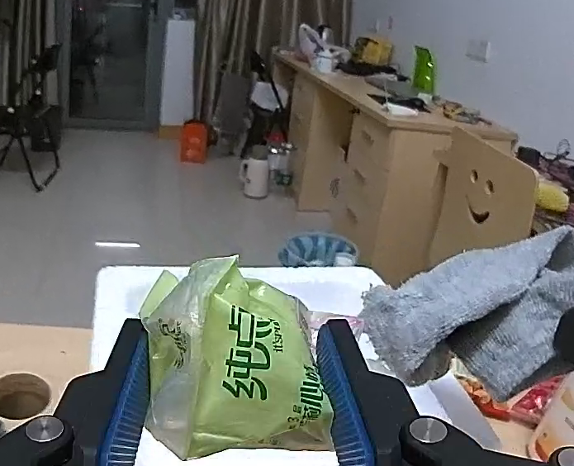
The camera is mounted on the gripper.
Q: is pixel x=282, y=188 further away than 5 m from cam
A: no
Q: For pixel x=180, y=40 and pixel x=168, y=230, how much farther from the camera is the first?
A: approximately 1.04 m
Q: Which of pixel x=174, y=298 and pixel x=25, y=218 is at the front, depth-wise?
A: pixel x=174, y=298
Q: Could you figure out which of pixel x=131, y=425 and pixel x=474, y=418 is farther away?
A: pixel x=474, y=418
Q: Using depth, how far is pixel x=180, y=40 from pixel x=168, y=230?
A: approximately 1.71 m
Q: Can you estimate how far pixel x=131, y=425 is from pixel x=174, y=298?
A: approximately 0.03 m
